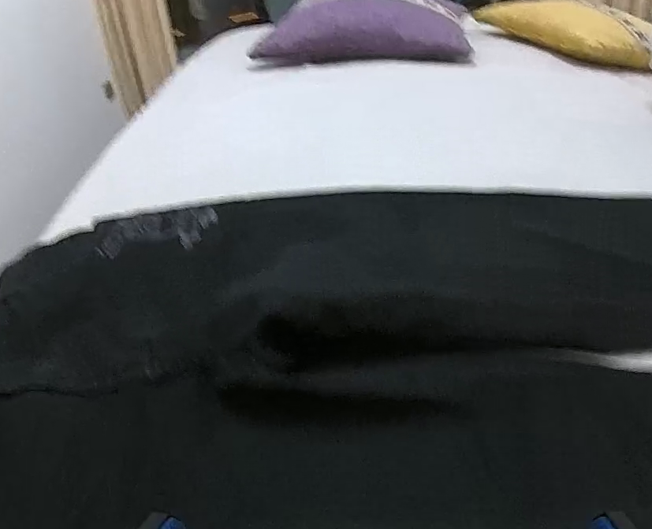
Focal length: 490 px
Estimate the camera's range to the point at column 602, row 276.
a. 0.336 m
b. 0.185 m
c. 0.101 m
a
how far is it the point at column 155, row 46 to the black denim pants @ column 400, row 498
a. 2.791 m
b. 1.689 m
a
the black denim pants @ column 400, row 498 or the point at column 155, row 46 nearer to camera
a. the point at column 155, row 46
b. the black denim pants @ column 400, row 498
b
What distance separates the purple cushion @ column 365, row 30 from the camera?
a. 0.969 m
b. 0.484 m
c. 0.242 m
a
